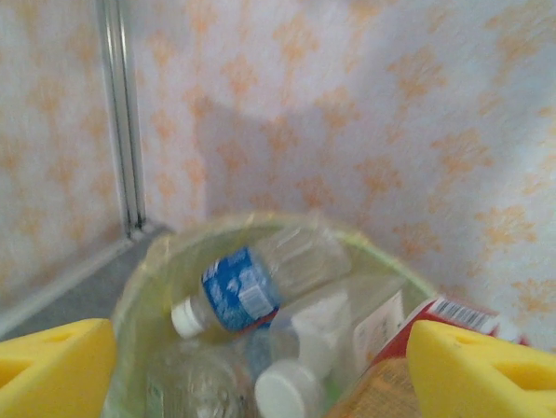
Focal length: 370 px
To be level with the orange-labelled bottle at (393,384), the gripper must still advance 57 mm.
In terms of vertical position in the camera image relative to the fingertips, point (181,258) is further up.
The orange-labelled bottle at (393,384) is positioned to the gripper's right.
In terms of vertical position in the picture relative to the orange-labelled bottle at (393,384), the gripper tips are further up.
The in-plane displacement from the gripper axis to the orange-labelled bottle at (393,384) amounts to 67 mm right and 94 mm down.
